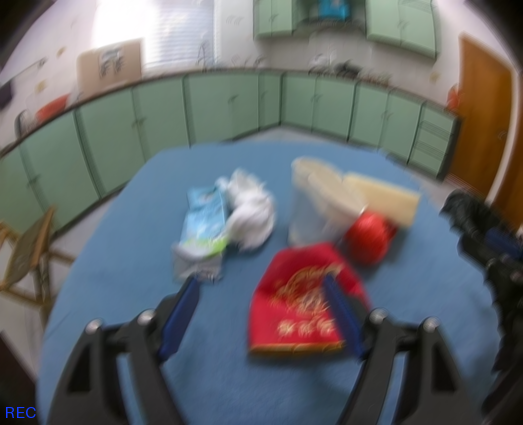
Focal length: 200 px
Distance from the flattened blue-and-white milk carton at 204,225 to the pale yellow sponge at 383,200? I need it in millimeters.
187
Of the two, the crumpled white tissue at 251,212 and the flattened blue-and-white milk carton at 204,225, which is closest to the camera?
crumpled white tissue
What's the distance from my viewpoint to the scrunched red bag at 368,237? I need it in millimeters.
154
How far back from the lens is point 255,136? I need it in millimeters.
2039
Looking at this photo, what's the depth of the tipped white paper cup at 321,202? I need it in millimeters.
148
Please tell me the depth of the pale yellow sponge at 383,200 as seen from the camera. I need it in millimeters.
174
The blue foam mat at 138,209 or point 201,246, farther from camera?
blue foam mat at 138,209
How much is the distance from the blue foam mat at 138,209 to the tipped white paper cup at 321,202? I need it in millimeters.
242
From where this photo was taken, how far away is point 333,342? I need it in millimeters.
105
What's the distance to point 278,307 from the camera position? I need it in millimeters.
134
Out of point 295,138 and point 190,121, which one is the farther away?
point 295,138
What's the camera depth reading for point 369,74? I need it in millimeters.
1419
